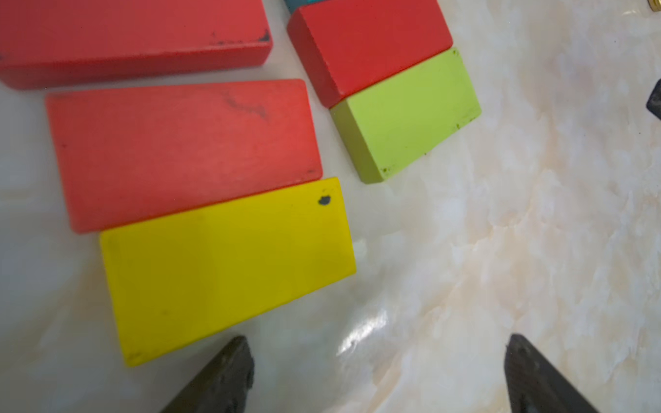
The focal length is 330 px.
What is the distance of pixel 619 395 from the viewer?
0.648 ft

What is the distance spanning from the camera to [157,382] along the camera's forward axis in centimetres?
10.0

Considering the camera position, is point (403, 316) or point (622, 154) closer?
point (403, 316)

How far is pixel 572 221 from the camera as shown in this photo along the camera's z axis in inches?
7.13

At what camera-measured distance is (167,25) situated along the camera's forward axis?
8.6 cm

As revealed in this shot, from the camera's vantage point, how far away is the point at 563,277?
6.91 inches

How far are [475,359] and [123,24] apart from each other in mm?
167

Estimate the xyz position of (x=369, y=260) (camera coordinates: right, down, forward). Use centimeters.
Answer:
(1.5, 1.8, 12.5)

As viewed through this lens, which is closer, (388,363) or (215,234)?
(215,234)

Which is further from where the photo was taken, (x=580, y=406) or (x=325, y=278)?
(x=325, y=278)

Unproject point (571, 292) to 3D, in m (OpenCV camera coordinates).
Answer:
(0.141, 0.048, 0.178)

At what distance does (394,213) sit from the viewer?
0.425 ft

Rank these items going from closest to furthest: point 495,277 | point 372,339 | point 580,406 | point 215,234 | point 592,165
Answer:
1. point 580,406
2. point 215,234
3. point 372,339
4. point 495,277
5. point 592,165

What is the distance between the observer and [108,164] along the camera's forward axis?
83 millimetres

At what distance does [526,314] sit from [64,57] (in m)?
0.20

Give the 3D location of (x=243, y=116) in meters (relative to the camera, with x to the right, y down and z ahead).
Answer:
(-0.023, -0.024, 0.093)

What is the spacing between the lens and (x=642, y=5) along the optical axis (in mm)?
234

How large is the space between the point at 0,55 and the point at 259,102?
5.1 cm

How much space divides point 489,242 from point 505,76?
8.3 cm

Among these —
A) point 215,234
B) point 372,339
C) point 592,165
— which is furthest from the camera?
point 592,165

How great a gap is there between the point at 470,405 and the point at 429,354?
0.03 metres

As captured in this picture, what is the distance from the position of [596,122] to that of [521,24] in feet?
0.30

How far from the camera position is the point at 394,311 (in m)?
0.13
